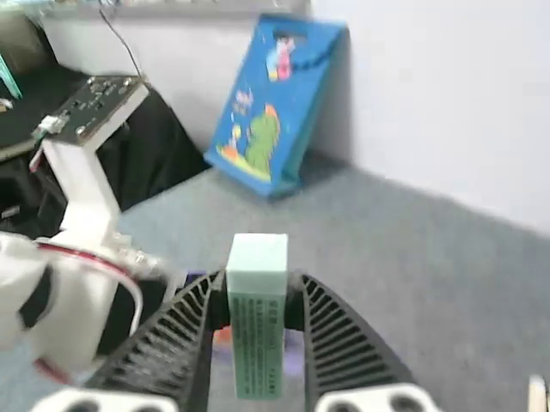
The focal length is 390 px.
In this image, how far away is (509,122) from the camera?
437 mm

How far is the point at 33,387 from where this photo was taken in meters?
0.382

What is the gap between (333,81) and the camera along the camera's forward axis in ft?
1.980

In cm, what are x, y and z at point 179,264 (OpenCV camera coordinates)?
(-13.6, 7.6, 51.0)

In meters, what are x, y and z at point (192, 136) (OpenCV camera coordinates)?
(-0.253, -0.195, 1.081)

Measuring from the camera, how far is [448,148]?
0.512m

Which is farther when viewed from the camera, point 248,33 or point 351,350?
point 248,33

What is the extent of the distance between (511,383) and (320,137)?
18.77 inches

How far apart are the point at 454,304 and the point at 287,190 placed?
30.4cm

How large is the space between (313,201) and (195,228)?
18.1 cm

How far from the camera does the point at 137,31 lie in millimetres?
1029

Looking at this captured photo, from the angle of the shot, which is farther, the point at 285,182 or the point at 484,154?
the point at 285,182

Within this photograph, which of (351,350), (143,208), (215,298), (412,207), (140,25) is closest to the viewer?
(351,350)

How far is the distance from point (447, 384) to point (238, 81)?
557 millimetres

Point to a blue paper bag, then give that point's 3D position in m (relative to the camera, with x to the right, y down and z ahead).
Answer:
(276, 103), at (-0.011, -0.166, 0.620)

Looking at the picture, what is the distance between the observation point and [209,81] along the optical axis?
0.873 metres

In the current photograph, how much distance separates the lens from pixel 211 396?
351mm

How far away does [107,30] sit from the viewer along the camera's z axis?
3.814 feet
